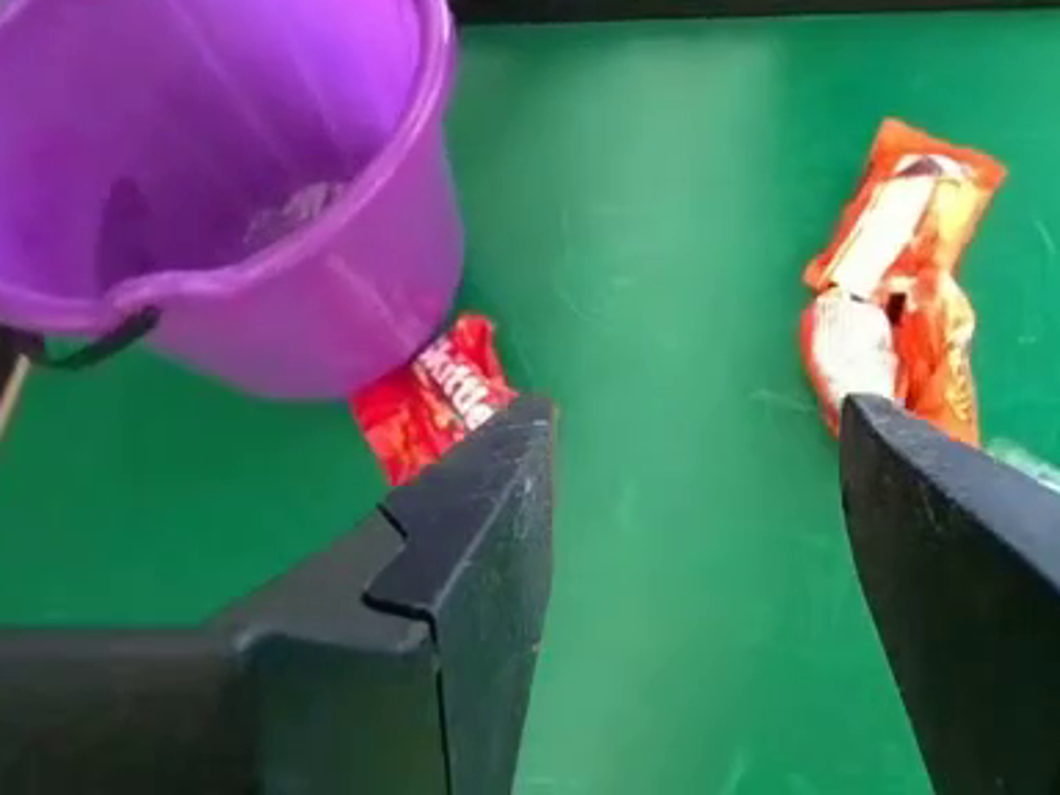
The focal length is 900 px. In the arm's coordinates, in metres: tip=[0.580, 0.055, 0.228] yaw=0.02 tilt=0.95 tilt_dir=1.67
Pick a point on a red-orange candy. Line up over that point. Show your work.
Red-orange candy: at (890, 313)
Where the gripper would land: (748, 718)
Error right in the picture ≈ 0.063 m
Error up in the picture ≈ 0.135 m
Picture right, in the arm's axes = (cos(yaw), sin(yaw)) = (cos(0.02), sin(0.02)) = (1.000, 0.020)
Picture up, in the arm's axes = (-sin(yaw), cos(yaw)) = (-0.020, 1.000)
Move = error right * picture right + error up * picture up = 0.063 * (1.000, 0.020) + 0.135 * (-0.020, 1.000) = (0.060, 0.136) m
New position = tip + move = (0.580, 0.055) + (0.060, 0.136) = (0.640, 0.191) m
Length of the move = sqrt(0.060^2 + 0.136^2) = 0.149 m
Lined up before the move (within 0.02 m)? 0.149 >= 0.02, so no
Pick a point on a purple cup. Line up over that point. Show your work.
Purple cup: at (172, 131)
Where the gripper would land: (748, 718)
Error right in the picture ≈ -0.208 m
Error up in the picture ≈ 0.200 m
Picture right, in the arm's axes = (cos(yaw), sin(yaw)) = (cos(0.02), sin(0.02)) = (1.000, 0.020)
Picture up, in the arm's axes = (-sin(yaw), cos(yaw)) = (-0.020, 1.000)
Move = error right * picture right + error up * picture up = -0.208 * (1.000, 0.020) + 0.200 * (-0.020, 1.000) = (-0.212, 0.196) m
New position = tip + move = (0.580, 0.055) + (-0.212, 0.196) = (0.368, 0.251) m
Length of the move = sqrt((-0.212)^2 + 0.196^2) = 0.289 m
Lined up before the move (within 0.02 m)? 0.289 >= 0.02, so no
